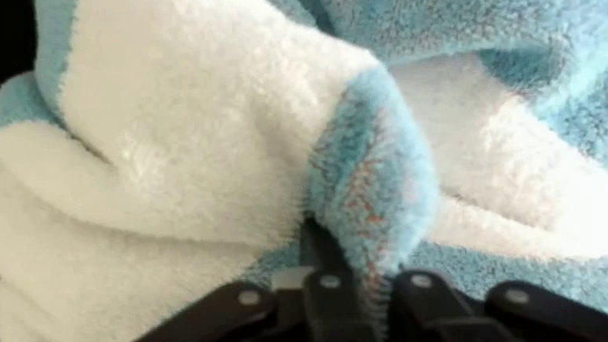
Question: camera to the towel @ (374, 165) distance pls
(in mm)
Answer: It's about 136 millimeters away.

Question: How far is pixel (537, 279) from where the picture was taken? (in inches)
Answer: It's about 5.7 inches away.

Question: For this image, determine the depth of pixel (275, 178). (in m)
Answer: 0.139 meters or so.

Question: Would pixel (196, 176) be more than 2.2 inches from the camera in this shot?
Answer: Yes.

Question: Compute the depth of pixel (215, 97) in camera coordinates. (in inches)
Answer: Roughly 5.3 inches.

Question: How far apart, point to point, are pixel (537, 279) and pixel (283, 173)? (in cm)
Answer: They're about 6.6 centimeters apart.

